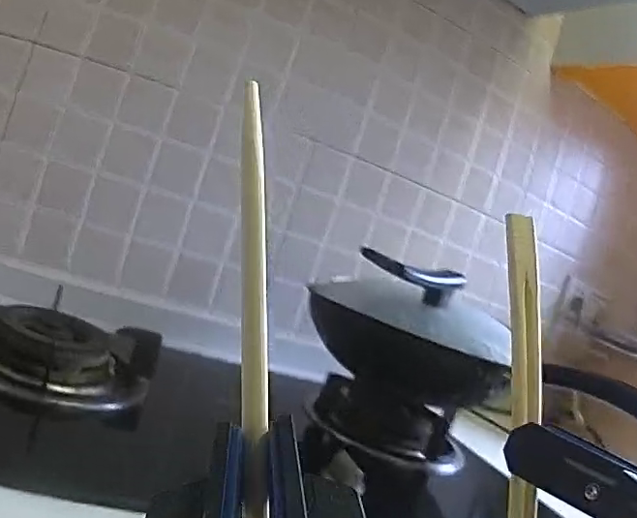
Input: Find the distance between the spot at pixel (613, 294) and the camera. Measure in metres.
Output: 1.283 metres from the camera.
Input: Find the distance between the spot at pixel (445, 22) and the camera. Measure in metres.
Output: 0.978 metres from the camera.
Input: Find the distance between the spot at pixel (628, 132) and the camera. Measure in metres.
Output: 1.216 metres from the camera.
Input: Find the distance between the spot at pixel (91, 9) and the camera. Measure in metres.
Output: 0.747 metres from the camera.
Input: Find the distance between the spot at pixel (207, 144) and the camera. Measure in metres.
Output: 0.854 metres from the camera.
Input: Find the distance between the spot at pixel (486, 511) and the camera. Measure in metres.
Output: 0.579 metres from the camera.
